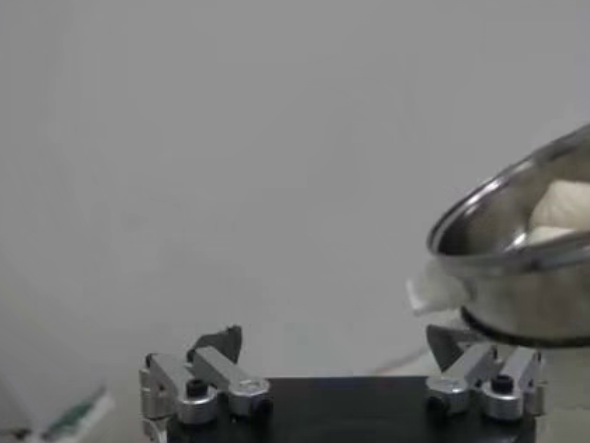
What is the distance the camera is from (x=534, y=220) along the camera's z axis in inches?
17.29

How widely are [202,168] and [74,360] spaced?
38.5 centimetres

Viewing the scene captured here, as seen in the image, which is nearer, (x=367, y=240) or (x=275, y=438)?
(x=275, y=438)

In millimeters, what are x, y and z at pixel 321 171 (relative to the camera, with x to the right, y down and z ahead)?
(41, -74, 697)

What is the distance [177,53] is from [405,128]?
35.4 cm

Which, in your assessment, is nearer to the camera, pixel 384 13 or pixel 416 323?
pixel 384 13

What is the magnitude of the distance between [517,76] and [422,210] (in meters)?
0.23

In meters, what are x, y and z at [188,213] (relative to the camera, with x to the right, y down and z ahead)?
(-0.164, -0.012, 0.720)

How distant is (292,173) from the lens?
700 millimetres

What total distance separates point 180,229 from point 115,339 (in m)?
0.22

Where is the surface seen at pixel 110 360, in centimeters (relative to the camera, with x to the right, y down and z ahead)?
(-30.3, 22.9, 76.1)

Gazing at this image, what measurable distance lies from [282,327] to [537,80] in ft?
1.73

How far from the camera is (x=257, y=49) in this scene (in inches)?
26.74

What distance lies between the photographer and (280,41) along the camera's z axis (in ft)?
2.21

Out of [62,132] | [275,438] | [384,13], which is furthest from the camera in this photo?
[62,132]

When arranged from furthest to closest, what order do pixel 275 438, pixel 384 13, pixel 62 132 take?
pixel 62 132, pixel 384 13, pixel 275 438

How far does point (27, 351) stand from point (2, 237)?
0.628 ft

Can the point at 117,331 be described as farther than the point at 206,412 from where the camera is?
Yes

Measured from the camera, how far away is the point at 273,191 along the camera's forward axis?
0.71 metres

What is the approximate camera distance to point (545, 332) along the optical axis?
0.991 ft

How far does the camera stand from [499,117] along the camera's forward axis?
2.182 ft

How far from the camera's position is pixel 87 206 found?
730 millimetres

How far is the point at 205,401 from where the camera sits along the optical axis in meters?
0.15
